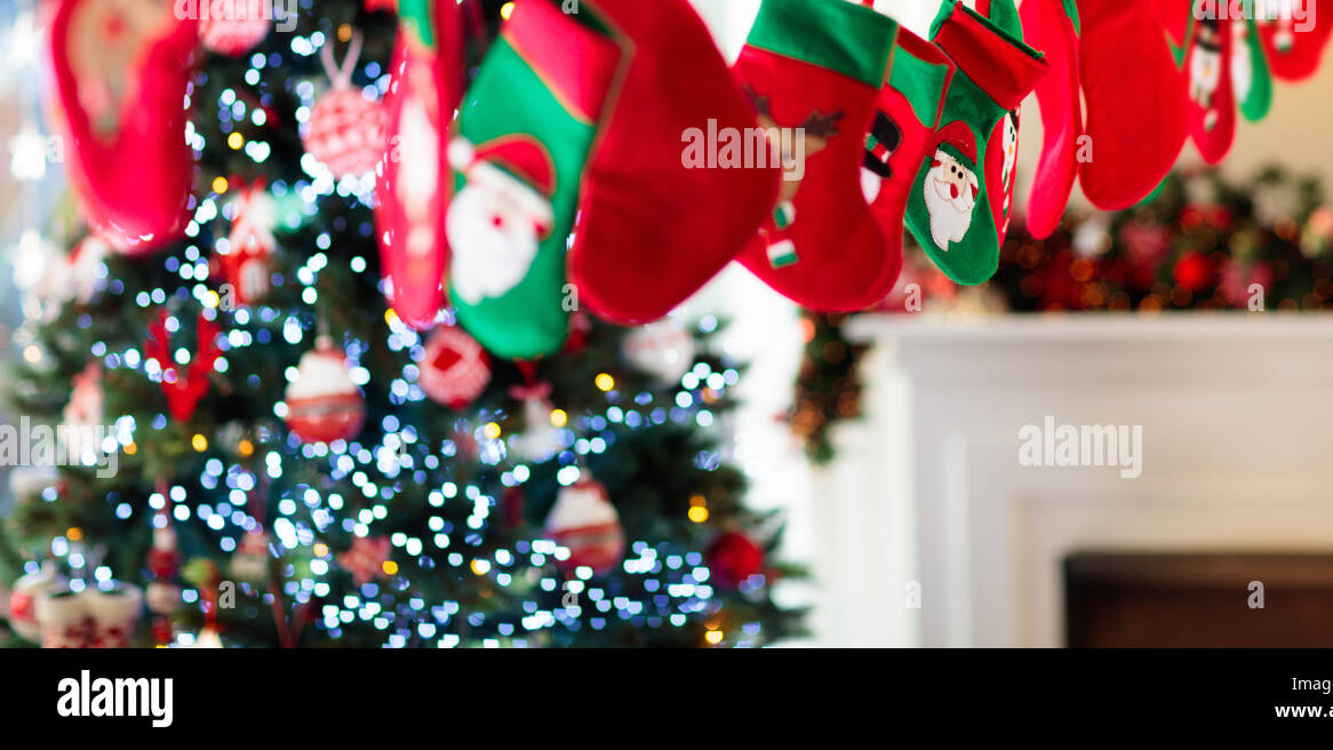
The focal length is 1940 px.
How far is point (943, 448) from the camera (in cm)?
191.0
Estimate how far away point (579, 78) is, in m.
1.05
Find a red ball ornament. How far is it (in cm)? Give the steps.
Pixel: (588, 526)
Endpoints: (571, 484), (604, 572)
Size in the image = sqrt((604 - 571)^2 + (572 - 484)^2) = 94 px
Real size: about 7.0 cm
Distance from the camera = focal length * real size / size in the image = 1940 * 7.0 / 94 = 144.5 cm
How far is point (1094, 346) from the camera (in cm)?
188.8
